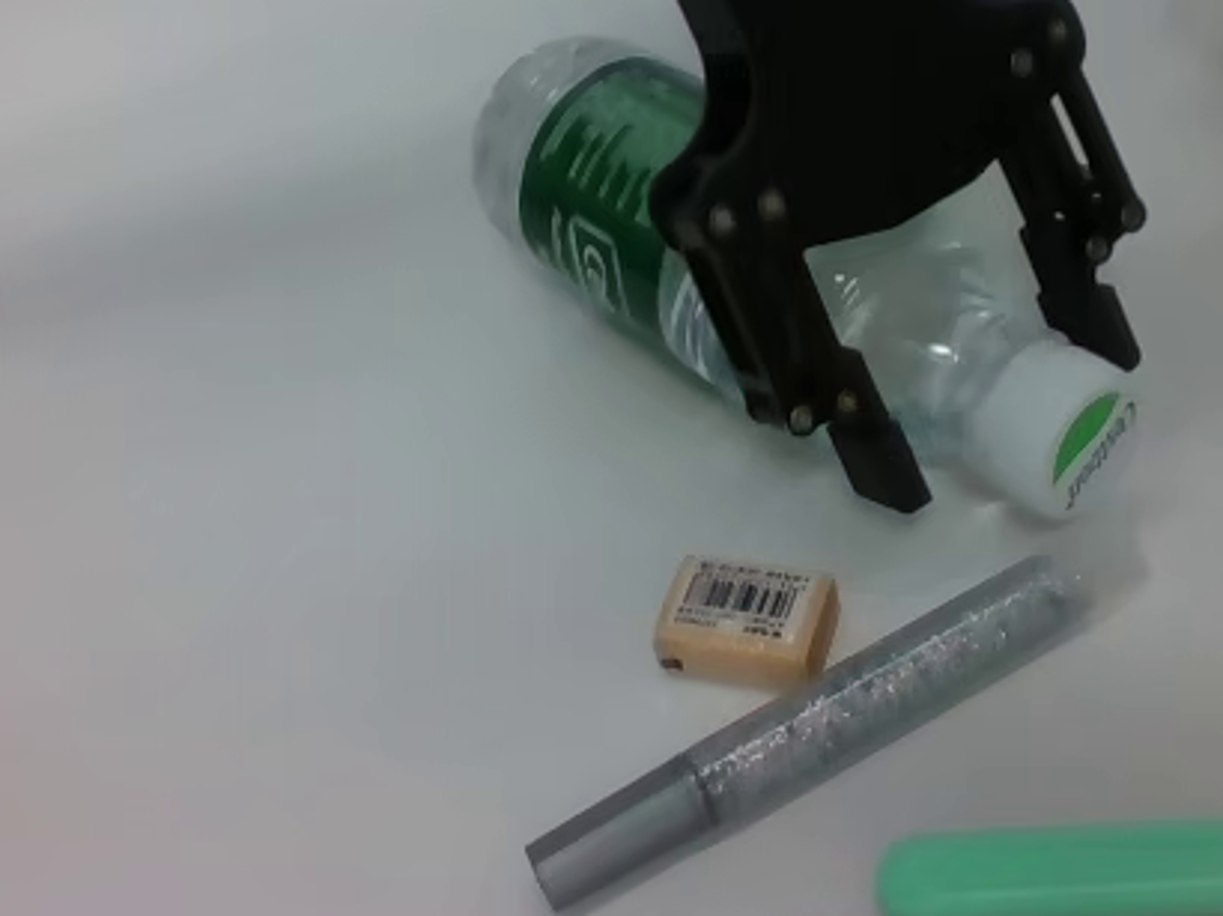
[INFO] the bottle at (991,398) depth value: 13 inches
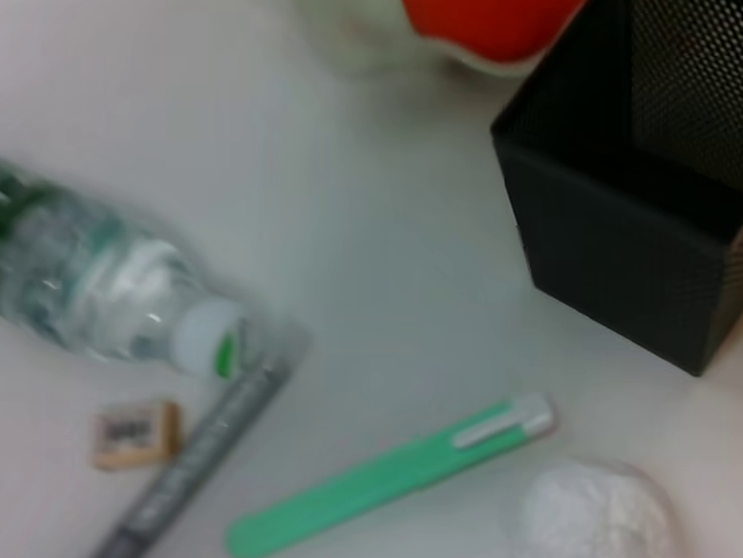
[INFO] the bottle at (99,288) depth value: 12 inches
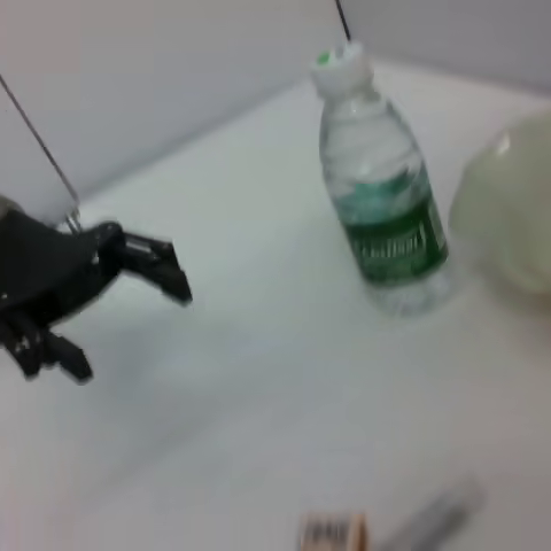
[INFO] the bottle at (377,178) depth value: 16 inches
